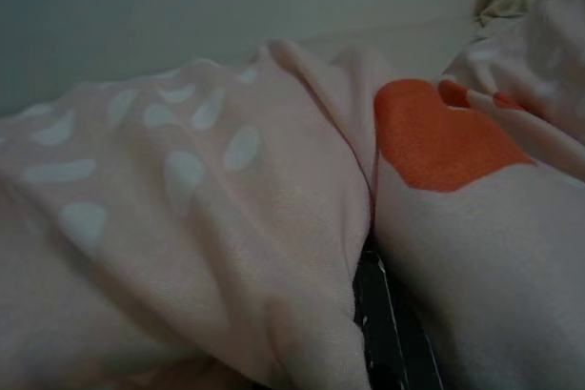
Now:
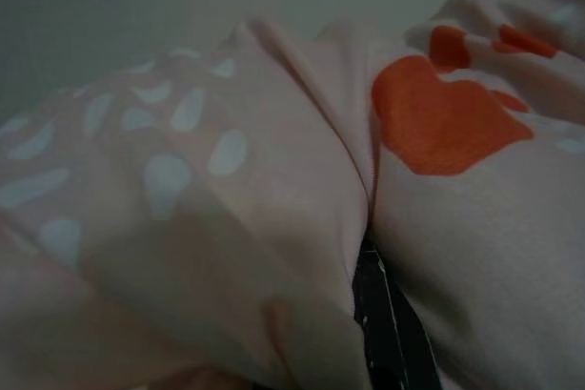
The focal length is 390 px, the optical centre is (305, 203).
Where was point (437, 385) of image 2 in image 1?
on the gripper
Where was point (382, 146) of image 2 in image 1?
moved
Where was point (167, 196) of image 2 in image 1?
moved
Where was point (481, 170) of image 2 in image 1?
moved
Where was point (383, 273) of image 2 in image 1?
on the gripper
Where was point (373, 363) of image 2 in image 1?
on the gripper
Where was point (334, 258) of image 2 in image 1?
moved
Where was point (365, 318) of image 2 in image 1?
on the gripper
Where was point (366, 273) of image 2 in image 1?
on the gripper
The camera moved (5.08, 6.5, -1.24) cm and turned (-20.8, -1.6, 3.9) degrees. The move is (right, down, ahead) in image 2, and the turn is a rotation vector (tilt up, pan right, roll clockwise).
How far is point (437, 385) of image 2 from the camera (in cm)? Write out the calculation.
Match in image 1: it moves with the camera, so can't triangulate
Estimated depth ≈ 6.3 cm
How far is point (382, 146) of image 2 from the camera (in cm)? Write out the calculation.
Match in image 1: it moved, so can't triangulate
Estimated depth ≈ 9.4 cm
